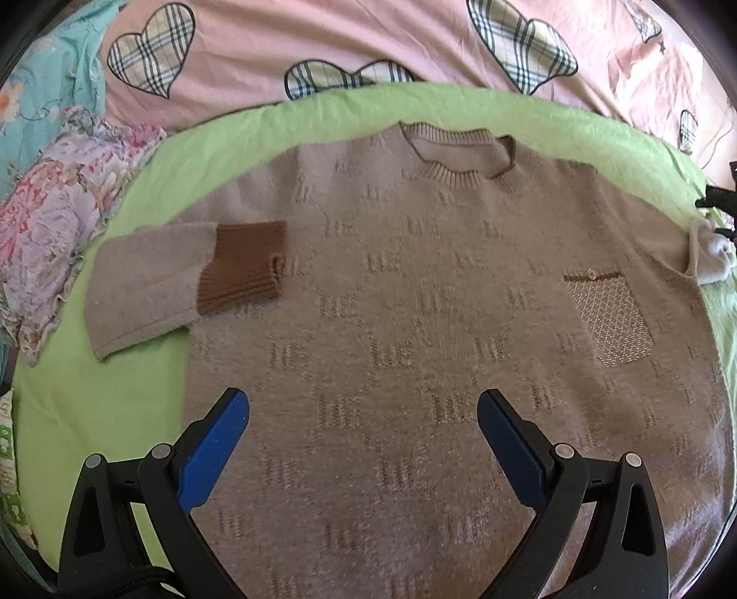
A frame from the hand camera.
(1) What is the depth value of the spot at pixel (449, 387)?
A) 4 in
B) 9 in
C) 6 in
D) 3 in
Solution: C)
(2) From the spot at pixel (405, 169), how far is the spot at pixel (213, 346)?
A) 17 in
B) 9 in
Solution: B)
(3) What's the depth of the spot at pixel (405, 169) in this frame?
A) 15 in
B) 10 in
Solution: B)
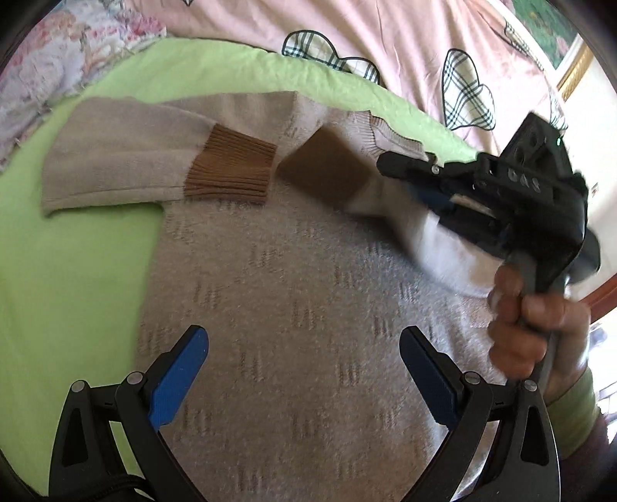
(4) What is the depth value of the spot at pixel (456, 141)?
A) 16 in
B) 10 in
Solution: A)
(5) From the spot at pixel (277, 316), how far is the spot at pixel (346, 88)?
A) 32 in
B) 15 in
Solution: B)
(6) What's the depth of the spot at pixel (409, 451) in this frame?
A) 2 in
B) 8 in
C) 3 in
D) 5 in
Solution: D)
